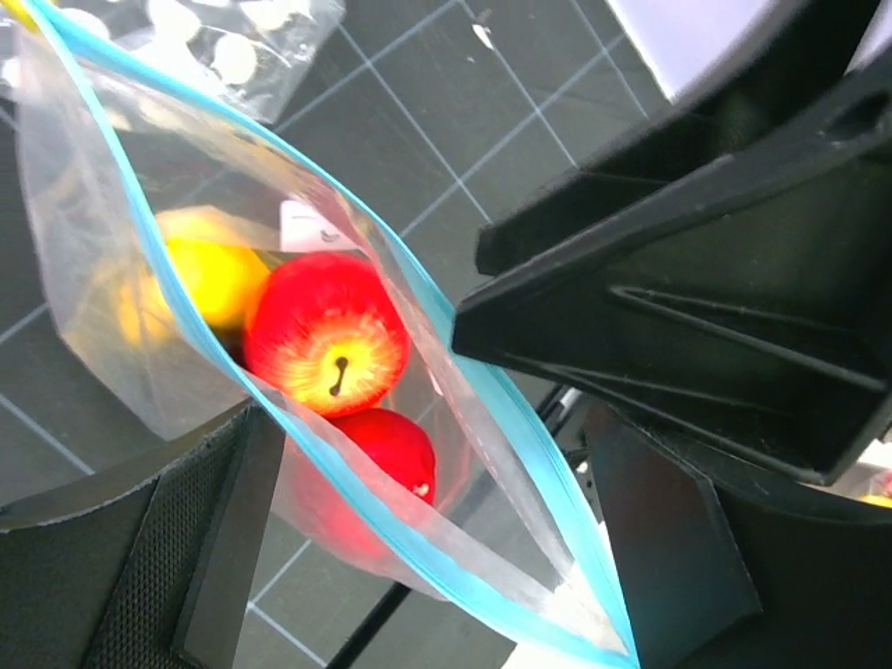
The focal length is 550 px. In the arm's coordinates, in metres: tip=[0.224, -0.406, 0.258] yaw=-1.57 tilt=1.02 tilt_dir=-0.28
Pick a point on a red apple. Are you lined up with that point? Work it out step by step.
Red apple: pixel (328, 335)
Where the gripper would land if it went straight down: (334, 395)
Offset right in the picture ~ -0.005 m
Offset up in the picture ~ 0.026 m
Picture right, in the arm's axes = (cos(yaw), sin(yaw)) = (cos(-1.57), sin(-1.57)) = (0.001, -1.000)
Picture up, in the arm's axes = (-sin(yaw), cos(yaw)) = (1.000, 0.001)
Move = offset right * picture right + offset up * picture up = -0.005 * (0.001, -1.000) + 0.026 * (1.000, 0.001) = (0.026, 0.005) m
Goal = tip + move = (0.224, -0.406) + (0.026, 0.005) = (0.250, -0.401) m
Length of the move = sqrt(0.026**2 + 0.005**2) = 0.026 m
Lined up (within 0.02 m)? 0.026 >= 0.02, so no
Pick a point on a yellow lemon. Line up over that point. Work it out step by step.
Yellow lemon: pixel (209, 279)
Where the gripper would land if it went straight down: (334, 395)
Offset right in the picture ~ -0.052 m
Offset up in the picture ~ 0.060 m
Picture right, in the arm's axes = (cos(yaw), sin(yaw)) = (cos(-1.57), sin(-1.57)) = (0.001, -1.000)
Picture up, in the arm's axes = (-sin(yaw), cos(yaw)) = (1.000, 0.001)
Move = offset right * picture right + offset up * picture up = -0.052 * (0.001, -1.000) + 0.060 * (1.000, 0.001) = (0.060, 0.052) m
Goal = tip + move = (0.224, -0.406) + (0.060, 0.052) = (0.284, -0.354) m
Length of the move = sqrt(0.060**2 + 0.052**2) = 0.079 m
Lined up before moving (within 0.02 m)? 0.079 >= 0.02, so no
